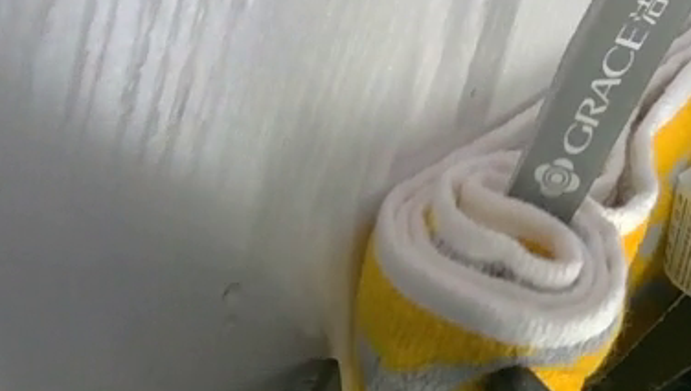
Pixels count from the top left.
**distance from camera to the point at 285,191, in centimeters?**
about 12.0 centimeters

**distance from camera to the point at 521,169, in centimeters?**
about 13.6 centimeters

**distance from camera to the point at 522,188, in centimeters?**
about 13.6 centimeters

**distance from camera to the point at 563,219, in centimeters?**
about 13.5 centimeters

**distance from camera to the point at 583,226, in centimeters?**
about 13.8 centimeters

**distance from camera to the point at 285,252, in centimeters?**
about 12.6 centimeters

